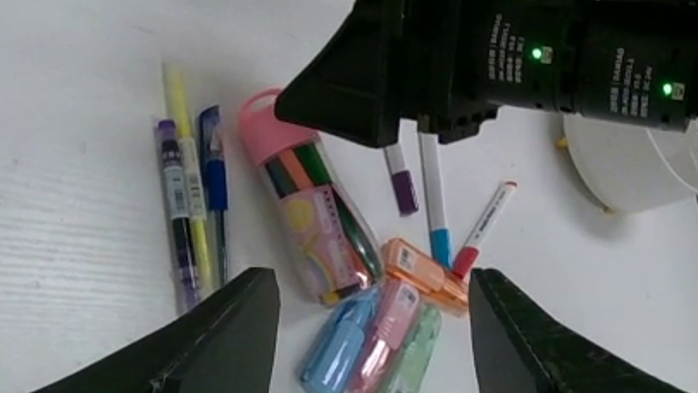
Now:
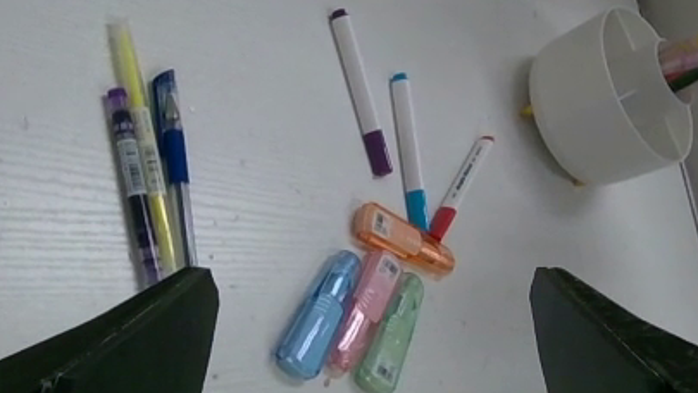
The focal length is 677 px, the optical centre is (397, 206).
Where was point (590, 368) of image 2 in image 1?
on the gripper
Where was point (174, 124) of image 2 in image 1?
[217, 156]
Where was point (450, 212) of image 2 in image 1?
[473, 252]
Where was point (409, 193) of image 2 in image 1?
[433, 232]
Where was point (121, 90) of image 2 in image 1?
[170, 122]
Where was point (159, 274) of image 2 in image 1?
[197, 291]
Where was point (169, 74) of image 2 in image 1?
[215, 110]
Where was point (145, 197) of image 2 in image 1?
[187, 220]
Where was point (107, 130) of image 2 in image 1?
[156, 157]
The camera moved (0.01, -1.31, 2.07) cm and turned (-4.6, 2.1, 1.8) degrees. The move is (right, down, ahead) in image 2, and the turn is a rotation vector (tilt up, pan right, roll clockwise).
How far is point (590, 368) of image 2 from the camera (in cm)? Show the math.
Same point in image 1: it moves with the camera, so can't triangulate
Depth by eye ≈ 10.7 cm
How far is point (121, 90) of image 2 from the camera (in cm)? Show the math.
Same point in image 1: (170, 122)
Lens distortion: small
With the camera's turn undone = (170, 122) rotated by (4.6, -2.1, -1.8) degrees = (135, 72)
Disparity in y = 72 − 90 = -18 px
Pixels from centre = 72 − 206 = -134 px
Depth = (focal length × move down − pixels from centre × move ahead) / disparity = (677 × (-1.31) − (-134) × 2.07) / (-18) = (-886.87 − (-277.38)) / (-18) = -609.49 / (-18) = 33.9 cm
